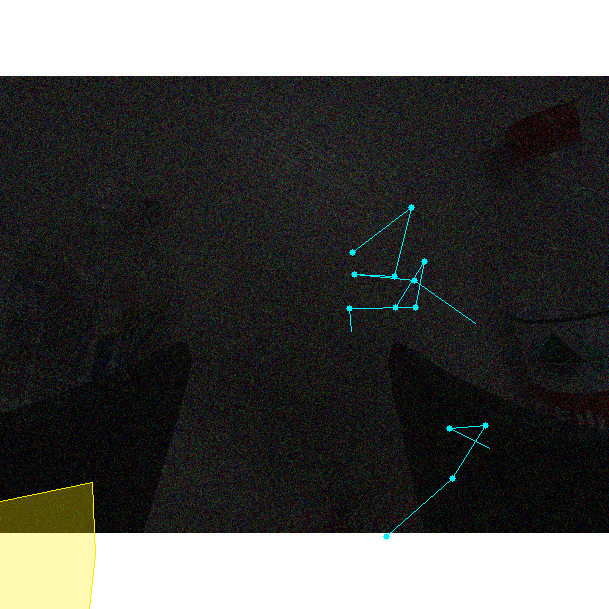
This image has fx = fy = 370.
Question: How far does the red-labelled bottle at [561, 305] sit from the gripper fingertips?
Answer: About 141 mm.

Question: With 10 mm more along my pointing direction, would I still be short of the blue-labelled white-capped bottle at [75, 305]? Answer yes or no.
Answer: Yes.

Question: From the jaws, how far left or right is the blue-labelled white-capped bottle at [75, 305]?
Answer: 106 mm to the left.

